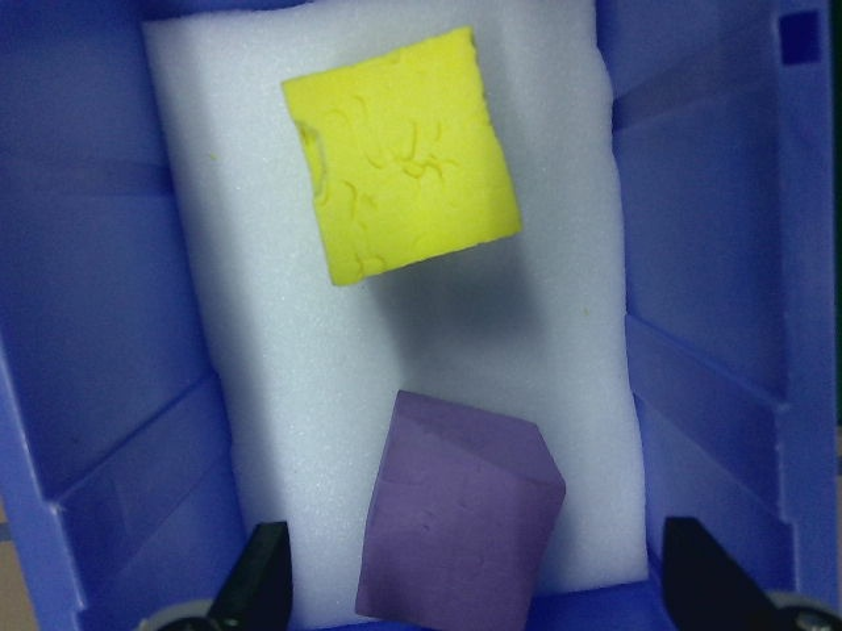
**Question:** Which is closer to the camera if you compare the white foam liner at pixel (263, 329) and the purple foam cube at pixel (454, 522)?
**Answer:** the purple foam cube

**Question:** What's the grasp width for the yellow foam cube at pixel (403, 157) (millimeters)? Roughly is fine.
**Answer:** approximately 54 mm

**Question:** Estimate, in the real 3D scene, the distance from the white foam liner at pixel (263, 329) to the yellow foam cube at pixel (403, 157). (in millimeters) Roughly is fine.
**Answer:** approximately 105 mm

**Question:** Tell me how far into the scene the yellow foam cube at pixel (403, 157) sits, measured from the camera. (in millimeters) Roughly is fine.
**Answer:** approximately 173 mm

